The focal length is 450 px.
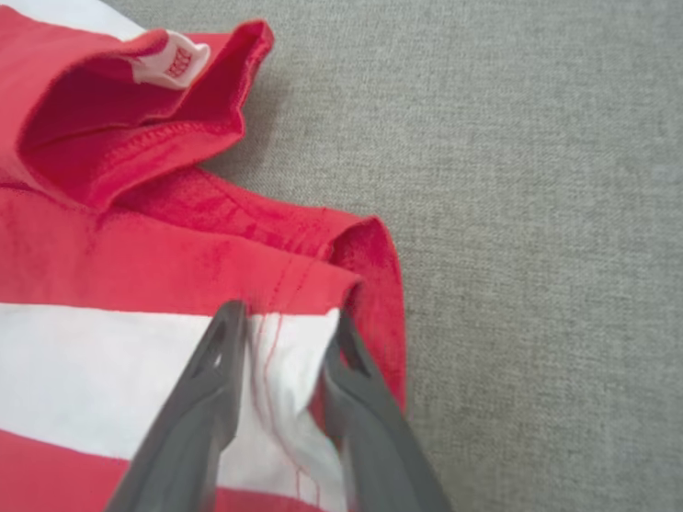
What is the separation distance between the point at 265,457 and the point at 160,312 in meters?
0.048

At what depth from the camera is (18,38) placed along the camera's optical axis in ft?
0.432

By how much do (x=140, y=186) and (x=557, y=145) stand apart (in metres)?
0.120

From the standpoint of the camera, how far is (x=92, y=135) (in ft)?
0.415

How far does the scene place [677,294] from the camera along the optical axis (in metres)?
0.112

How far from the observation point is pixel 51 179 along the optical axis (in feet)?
0.382

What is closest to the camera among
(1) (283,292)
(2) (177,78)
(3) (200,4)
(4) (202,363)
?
(4) (202,363)

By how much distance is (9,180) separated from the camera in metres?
0.124

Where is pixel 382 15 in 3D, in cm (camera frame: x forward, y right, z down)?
(17.5, 1.5, -8.8)

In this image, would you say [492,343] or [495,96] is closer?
[492,343]

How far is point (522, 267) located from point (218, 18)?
159 millimetres

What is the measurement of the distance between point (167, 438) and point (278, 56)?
15.0 centimetres

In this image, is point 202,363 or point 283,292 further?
point 283,292

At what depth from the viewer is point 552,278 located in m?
0.118

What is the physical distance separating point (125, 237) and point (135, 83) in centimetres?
4.6

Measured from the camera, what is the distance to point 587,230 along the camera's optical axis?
4.81 inches

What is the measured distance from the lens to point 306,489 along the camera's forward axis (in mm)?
96

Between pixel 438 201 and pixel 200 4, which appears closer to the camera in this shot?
pixel 438 201

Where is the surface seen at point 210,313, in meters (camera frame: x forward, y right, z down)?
(0.112, -0.034, 0.015)

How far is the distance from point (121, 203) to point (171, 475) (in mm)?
91

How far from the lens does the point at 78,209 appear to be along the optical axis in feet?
0.394

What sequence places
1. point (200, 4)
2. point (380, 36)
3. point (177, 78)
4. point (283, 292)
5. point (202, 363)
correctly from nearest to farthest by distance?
point (202, 363)
point (283, 292)
point (177, 78)
point (380, 36)
point (200, 4)

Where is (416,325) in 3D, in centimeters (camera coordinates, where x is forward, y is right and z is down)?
(11.9, 2.0, 1.8)
